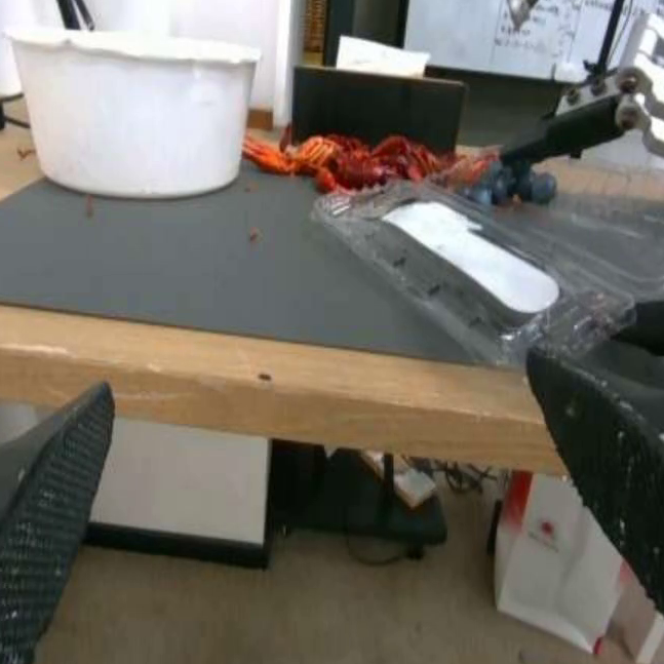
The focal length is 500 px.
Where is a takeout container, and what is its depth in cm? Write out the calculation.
Location: (137, 114)
Edge pixels: (27, 108), (246, 121)
Apparent size = sqrt((246 - 27)^2 + (121 - 108)^2) = 219 px
Actual size ≈ 18.4 cm
Depth = focal length * actual size / apparent size = 500 * 18.4 / 219 = 42.0 cm
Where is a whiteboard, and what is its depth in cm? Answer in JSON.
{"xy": [458, 22], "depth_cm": 226.5}
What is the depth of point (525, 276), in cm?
27.6
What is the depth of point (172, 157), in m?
0.41
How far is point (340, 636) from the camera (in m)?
1.04
